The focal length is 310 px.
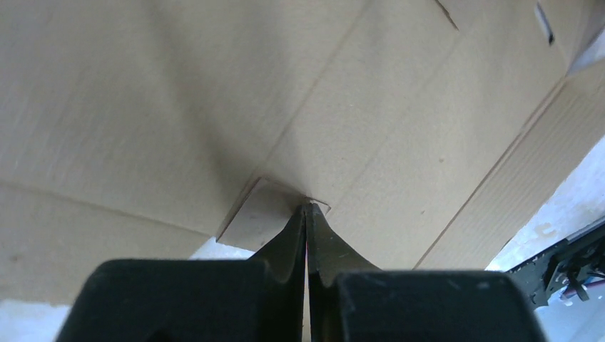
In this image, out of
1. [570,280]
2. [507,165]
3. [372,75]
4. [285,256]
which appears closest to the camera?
[285,256]

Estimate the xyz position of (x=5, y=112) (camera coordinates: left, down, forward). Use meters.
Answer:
(0.088, -0.017, 0.089)

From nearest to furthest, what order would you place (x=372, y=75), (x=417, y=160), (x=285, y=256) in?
(x=285, y=256), (x=372, y=75), (x=417, y=160)

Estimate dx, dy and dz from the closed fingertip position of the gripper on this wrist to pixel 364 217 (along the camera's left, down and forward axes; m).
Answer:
(-0.032, 0.007, 0.025)

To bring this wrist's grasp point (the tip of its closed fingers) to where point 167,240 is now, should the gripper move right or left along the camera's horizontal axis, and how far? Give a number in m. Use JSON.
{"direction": "left", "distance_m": 0.059}

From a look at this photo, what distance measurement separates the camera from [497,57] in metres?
0.16

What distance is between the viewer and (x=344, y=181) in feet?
0.51

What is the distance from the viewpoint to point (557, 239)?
32.0 cm

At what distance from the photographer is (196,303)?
0.101 ft

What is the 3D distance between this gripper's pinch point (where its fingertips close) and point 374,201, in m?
0.04

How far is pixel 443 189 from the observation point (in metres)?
0.19

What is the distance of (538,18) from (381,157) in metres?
0.11

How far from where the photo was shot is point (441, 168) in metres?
0.18

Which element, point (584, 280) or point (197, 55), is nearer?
point (197, 55)

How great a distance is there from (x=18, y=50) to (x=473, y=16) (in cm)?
16.9

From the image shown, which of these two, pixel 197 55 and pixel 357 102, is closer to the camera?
pixel 197 55

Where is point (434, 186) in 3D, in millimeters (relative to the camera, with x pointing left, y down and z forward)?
(-77, 9, 186)

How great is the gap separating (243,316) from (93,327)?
1.4 centimetres

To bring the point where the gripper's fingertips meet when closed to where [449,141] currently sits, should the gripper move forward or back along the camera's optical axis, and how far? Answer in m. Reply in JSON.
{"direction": "forward", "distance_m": 0.023}

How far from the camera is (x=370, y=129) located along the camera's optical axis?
14.6 centimetres

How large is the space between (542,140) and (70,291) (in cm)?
28.1

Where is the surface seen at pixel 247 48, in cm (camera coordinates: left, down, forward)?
(2.1, -4.3, 10.7)

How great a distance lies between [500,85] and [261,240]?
0.500 ft

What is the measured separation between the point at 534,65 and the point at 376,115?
10.4 cm

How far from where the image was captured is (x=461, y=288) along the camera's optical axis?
3.2 cm

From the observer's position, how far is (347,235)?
0.580 ft

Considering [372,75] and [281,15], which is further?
[372,75]
